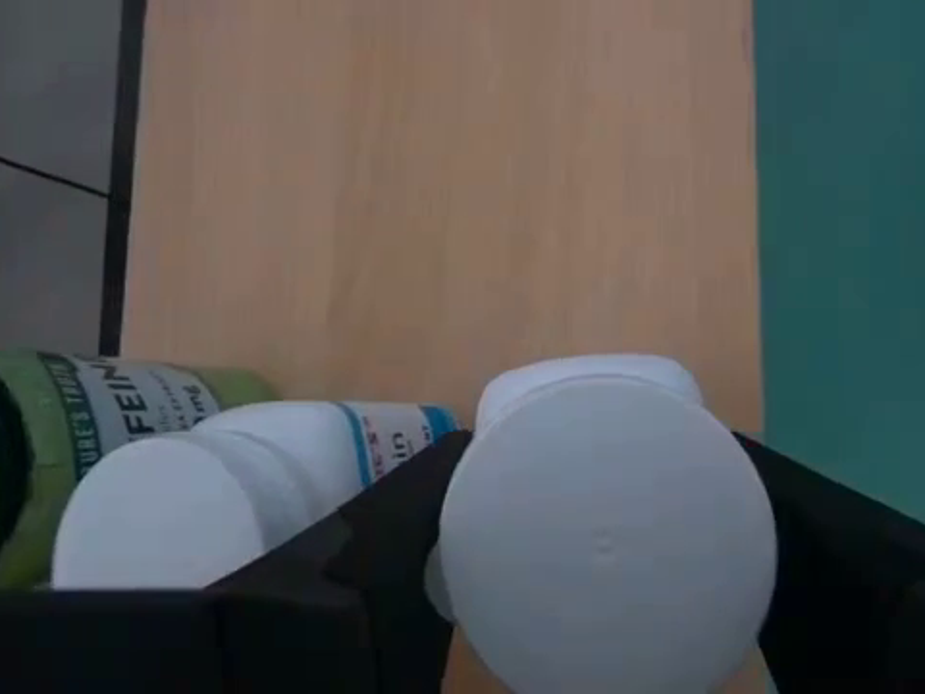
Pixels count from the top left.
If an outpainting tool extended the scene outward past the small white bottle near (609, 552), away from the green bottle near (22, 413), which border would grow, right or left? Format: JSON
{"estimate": "right"}

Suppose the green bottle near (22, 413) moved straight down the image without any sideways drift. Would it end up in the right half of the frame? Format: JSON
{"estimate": "no"}

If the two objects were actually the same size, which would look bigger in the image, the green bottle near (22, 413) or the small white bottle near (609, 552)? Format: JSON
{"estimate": "the small white bottle"}

